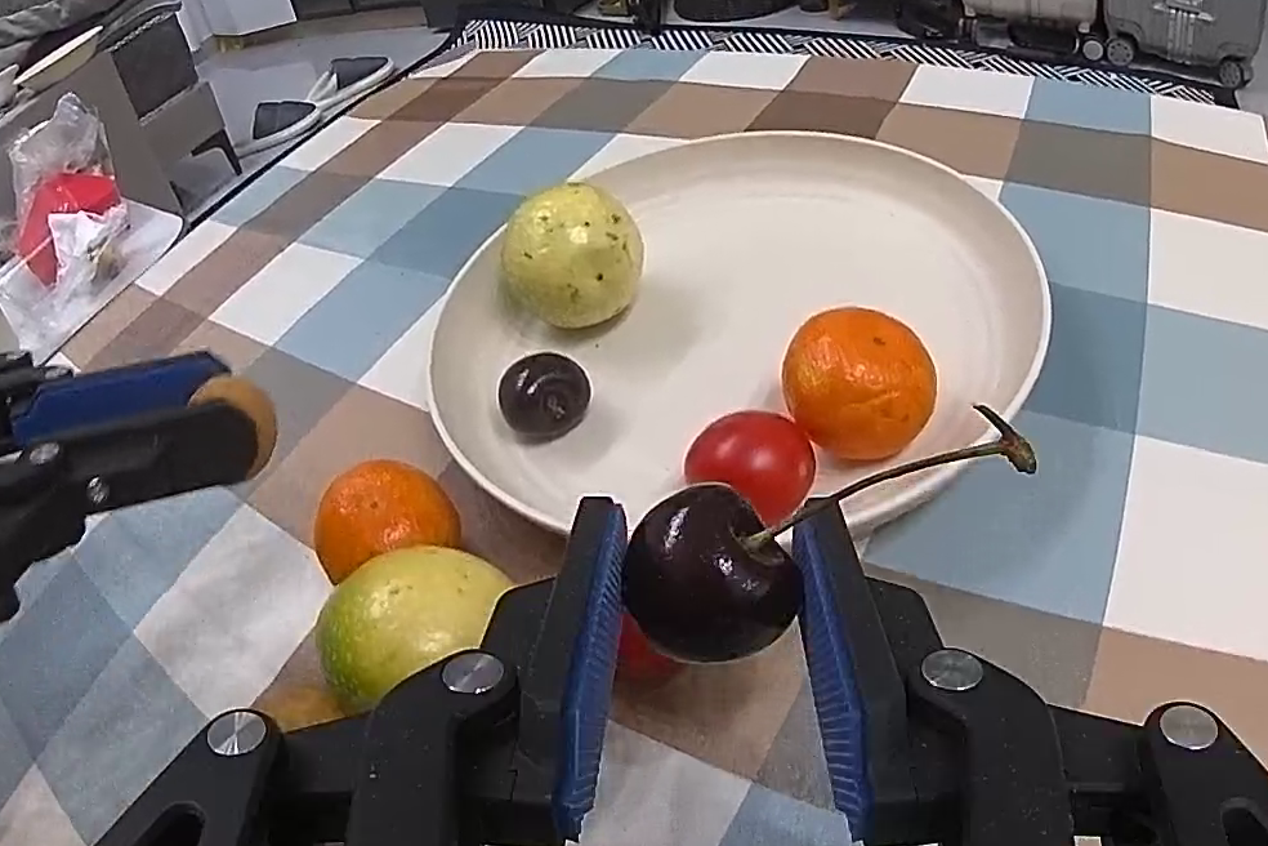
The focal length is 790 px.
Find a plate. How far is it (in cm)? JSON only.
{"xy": [766, 226], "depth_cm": 33.9}
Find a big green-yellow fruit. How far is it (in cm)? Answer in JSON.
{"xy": [422, 605], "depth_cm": 16.8}
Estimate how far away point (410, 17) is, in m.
2.79
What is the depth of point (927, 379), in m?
0.22
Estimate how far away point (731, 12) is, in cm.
211.4
